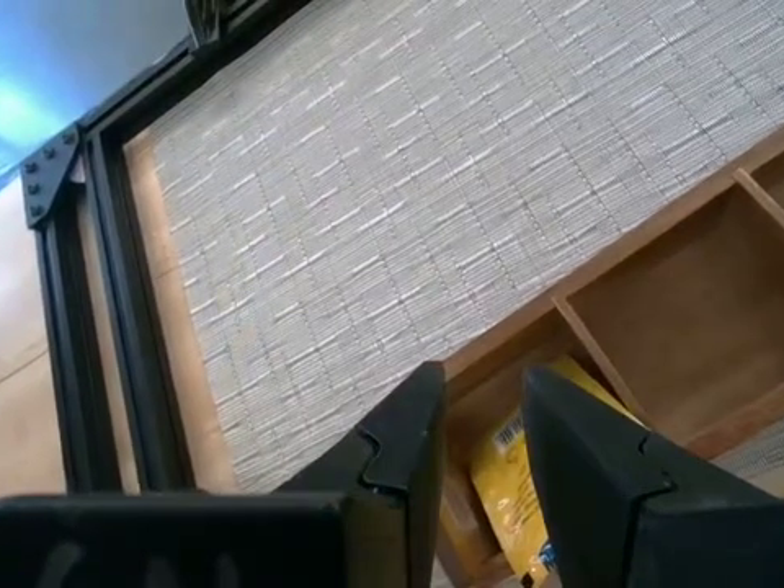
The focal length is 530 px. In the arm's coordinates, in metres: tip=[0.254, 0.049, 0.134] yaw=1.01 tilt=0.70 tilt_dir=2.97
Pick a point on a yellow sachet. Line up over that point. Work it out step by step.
Yellow sachet: at (513, 477)
Going straight down, the gripper lands at: (562, 425)
Offset right in the picture ≈ -0.016 m
Offset up in the picture ≈ -0.021 m
Picture right, in the arm's axes = (cos(yaw), sin(yaw)) = (cos(1.01), sin(1.01)) = (0.532, 0.847)
Picture up, in the arm's axes = (-sin(yaw), cos(yaw)) = (-0.847, 0.532)
Move = offset right × picture right + offset up × picture up = -0.016 × (0.532, 0.847) + (-0.021) × (-0.847, 0.532) = (0.009, -0.025) m
Target = tip + move = (0.254, 0.049) + (0.009, -0.025) = (0.263, 0.024) m
Length of the move = √(0.009² + (-0.025)²) = 0.027 m
Lined up to begin with (within 0.02 m)? 0.027 ≥ 0.02, so no
